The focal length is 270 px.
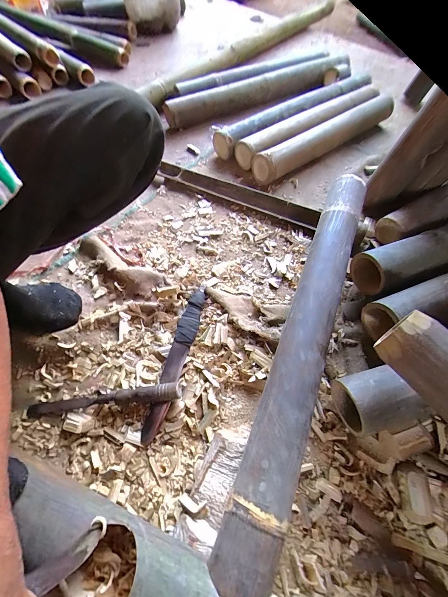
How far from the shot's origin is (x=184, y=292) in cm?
52.3

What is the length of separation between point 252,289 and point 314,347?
210mm

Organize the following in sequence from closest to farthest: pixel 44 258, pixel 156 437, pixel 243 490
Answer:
pixel 243 490 → pixel 156 437 → pixel 44 258

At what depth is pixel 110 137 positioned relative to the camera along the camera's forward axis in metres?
0.326

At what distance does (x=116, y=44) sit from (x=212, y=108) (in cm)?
53.0

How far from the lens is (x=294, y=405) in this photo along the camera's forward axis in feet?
1.042

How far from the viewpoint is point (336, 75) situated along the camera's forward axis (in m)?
0.853

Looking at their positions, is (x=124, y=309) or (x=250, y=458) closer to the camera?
(x=250, y=458)

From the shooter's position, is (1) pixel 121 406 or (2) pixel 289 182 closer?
(1) pixel 121 406

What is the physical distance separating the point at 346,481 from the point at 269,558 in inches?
6.76

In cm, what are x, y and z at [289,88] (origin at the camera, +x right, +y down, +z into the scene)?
(19.5, -62.5, 81.3)

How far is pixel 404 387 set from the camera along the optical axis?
35.6 cm

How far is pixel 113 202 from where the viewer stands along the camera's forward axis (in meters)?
0.360

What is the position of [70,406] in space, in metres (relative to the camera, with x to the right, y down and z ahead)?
(-0.240, 0.169, 0.430)

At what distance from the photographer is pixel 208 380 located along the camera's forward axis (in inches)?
17.63

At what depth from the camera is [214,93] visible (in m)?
0.804

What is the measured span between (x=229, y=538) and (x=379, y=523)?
0.723ft

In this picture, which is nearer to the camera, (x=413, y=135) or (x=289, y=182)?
(x=413, y=135)

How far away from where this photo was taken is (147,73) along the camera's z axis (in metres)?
1.051

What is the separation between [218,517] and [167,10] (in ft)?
5.454

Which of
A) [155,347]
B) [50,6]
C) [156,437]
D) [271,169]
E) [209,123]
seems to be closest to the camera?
[156,437]

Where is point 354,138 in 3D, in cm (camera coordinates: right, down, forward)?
(36.5, -44.6, 76.3)

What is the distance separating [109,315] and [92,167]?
259 millimetres
